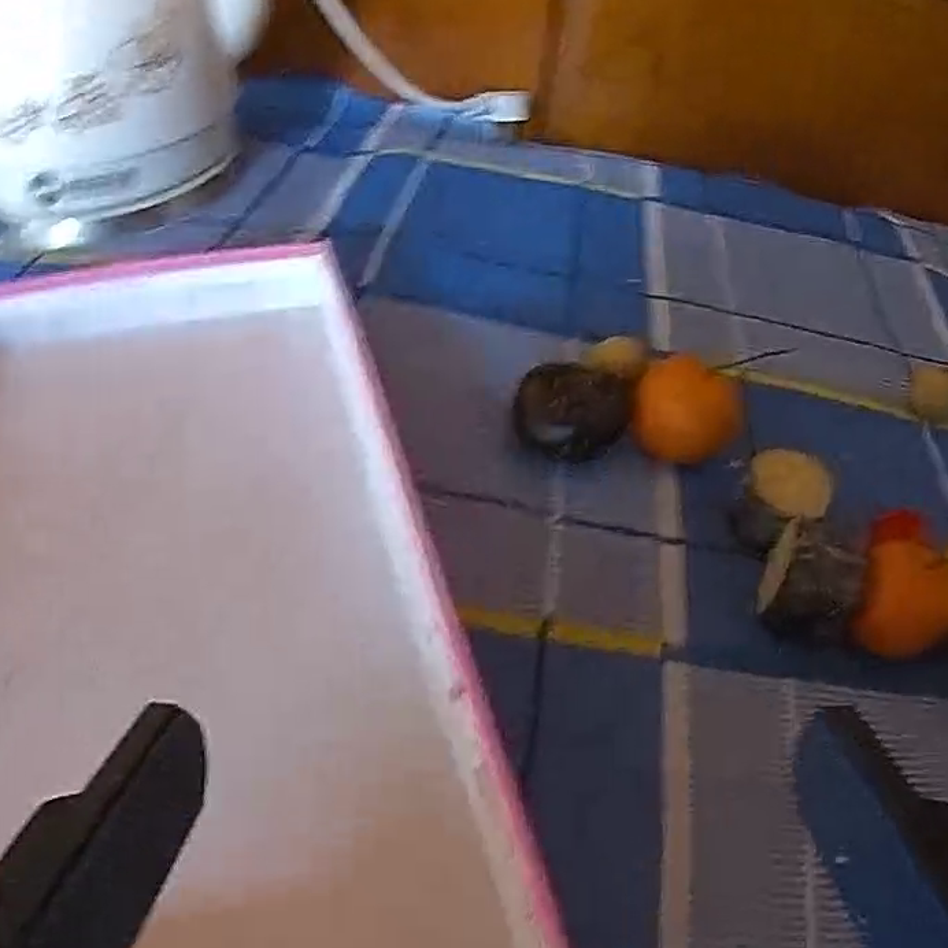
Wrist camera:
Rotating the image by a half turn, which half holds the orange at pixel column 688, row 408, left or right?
left
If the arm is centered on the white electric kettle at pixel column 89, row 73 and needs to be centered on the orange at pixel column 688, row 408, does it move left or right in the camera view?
right
